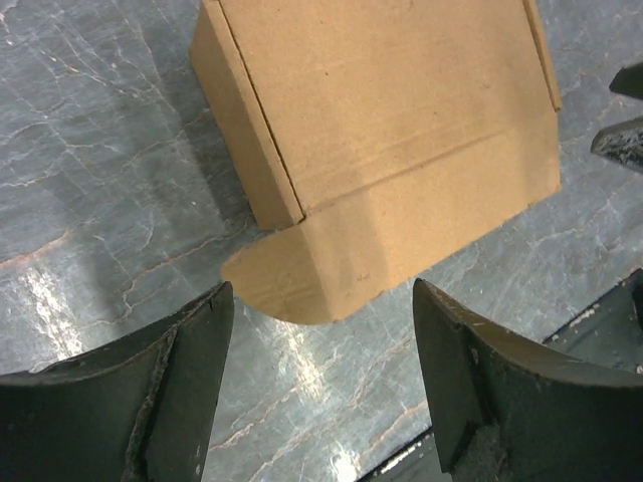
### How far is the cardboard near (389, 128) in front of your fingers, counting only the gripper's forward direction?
7.1 cm

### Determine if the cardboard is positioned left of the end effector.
No

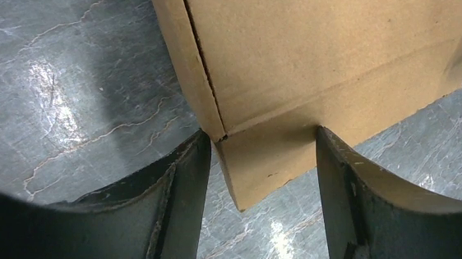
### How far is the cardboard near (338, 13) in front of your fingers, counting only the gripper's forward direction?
2.5 cm

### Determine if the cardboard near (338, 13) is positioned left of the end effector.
No

